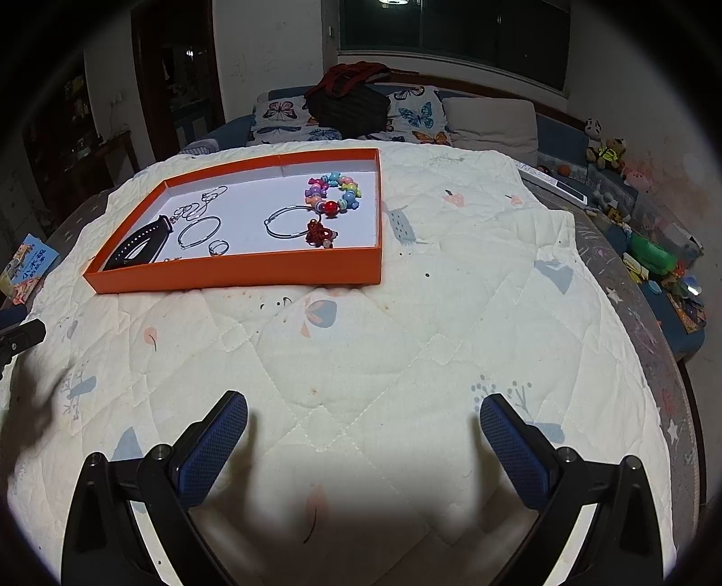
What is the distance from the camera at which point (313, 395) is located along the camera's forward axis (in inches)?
4.59

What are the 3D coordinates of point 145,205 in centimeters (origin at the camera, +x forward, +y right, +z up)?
(22.2, -24.0, 11.9)

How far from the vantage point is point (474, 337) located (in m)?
0.135

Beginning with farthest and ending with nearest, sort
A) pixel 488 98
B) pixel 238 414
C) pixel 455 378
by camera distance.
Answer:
pixel 488 98 → pixel 455 378 → pixel 238 414

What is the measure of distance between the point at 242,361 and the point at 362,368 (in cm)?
5.9

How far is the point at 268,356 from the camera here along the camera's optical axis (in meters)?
0.129

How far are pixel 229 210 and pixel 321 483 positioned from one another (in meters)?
0.231

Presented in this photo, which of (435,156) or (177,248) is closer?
(177,248)

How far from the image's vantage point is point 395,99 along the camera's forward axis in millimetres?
1048

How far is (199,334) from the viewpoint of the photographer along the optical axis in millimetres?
138

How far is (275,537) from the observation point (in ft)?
0.250

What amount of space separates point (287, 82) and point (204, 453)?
5.660ft

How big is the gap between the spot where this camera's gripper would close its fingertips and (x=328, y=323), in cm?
3.7

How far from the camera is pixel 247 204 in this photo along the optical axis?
226 mm

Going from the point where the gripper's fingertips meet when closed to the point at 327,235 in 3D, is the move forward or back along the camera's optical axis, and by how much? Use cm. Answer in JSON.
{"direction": "forward", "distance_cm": 5.0}

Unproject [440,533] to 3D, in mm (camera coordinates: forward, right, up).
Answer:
(78, 30, -84)

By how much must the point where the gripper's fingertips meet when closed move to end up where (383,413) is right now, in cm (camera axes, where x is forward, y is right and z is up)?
(-1.8, 0.8, -0.6)

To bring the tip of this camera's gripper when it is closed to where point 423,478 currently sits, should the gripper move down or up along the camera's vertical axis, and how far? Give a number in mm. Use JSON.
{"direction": "down", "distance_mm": 28}

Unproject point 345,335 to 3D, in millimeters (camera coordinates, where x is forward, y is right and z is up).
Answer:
(137, -8, -11)

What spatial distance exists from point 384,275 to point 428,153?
0.809 ft

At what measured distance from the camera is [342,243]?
18.0 cm

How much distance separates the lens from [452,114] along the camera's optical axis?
3.510ft

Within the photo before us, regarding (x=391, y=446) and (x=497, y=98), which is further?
(x=497, y=98)

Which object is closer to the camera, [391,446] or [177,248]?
[391,446]

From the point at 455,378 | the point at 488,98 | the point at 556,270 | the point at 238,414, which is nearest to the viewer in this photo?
the point at 238,414

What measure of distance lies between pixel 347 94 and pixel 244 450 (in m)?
1.425

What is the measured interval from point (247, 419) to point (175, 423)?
1.69 inches
